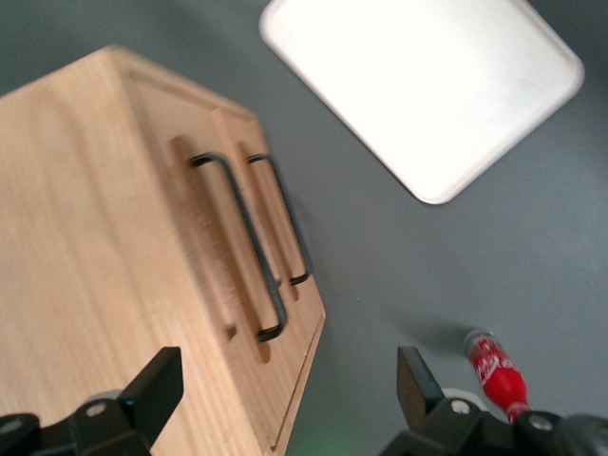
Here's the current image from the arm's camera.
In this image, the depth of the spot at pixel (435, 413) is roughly 0.093 m.
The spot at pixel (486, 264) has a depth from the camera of 0.554 m.
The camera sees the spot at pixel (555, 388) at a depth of 0.568 m.
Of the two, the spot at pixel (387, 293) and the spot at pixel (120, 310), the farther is the spot at pixel (387, 293).
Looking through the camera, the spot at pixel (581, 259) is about 0.530 m away.
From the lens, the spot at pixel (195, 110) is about 0.356 m away.
